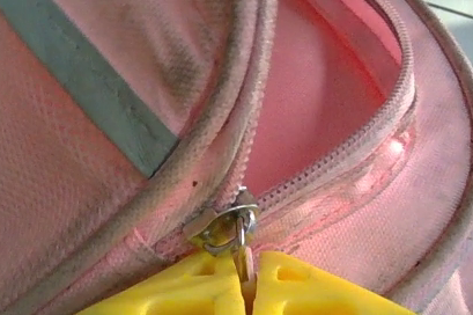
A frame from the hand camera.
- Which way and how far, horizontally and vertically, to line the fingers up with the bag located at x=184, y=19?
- Left by 0.012 metres, up by 0.049 metres.
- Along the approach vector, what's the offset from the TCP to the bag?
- 0.018 metres.
